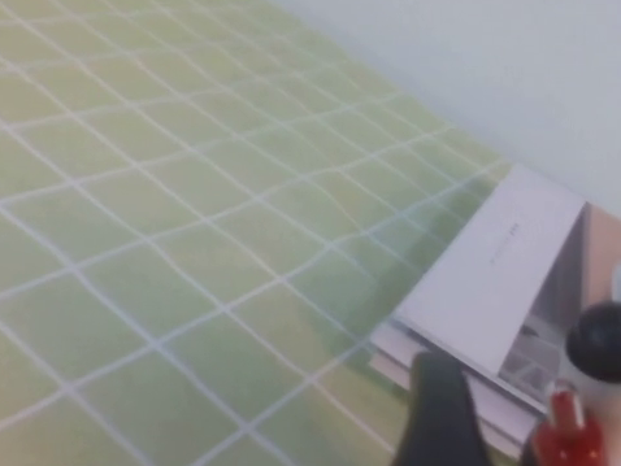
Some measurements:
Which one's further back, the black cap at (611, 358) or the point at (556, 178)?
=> point at (556, 178)
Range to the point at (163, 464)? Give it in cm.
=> 25.0
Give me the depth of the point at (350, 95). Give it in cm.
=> 55.7
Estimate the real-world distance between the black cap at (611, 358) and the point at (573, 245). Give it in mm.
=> 296
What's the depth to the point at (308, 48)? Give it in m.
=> 0.601
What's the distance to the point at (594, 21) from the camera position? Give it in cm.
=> 51.8
